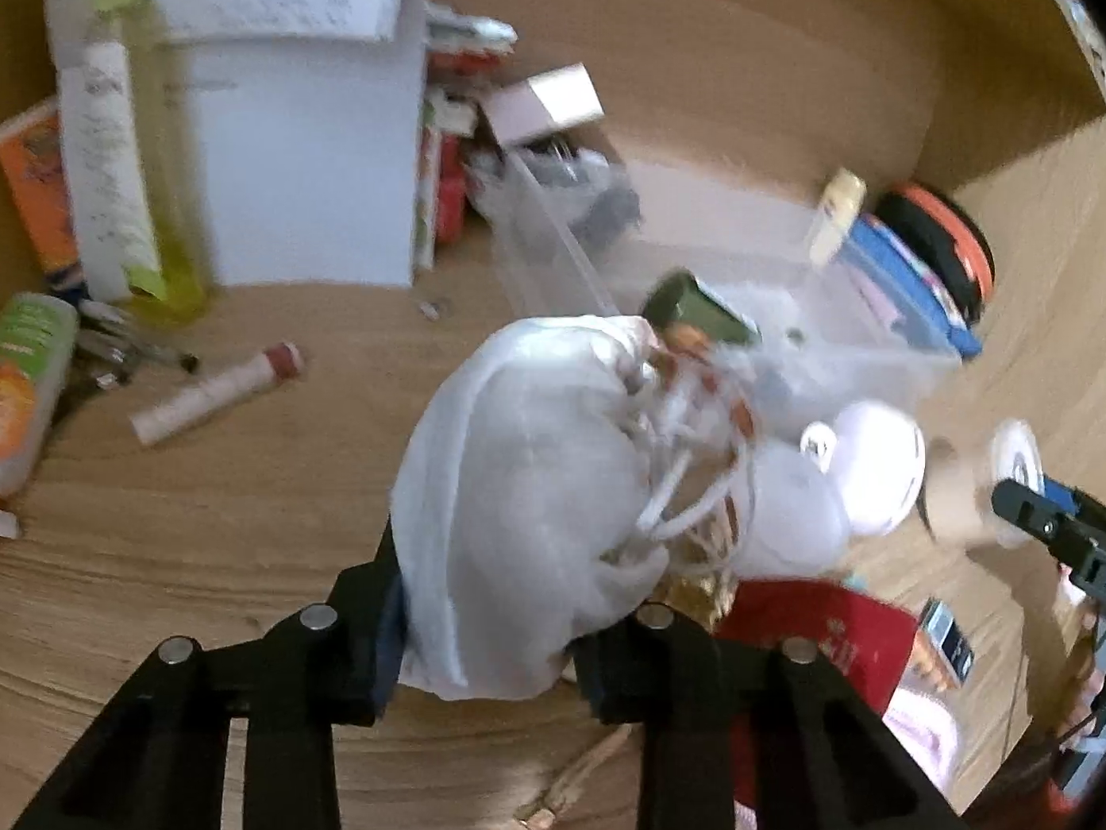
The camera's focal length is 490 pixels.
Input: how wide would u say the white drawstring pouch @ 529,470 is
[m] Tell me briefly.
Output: Roughly 0.050 m.
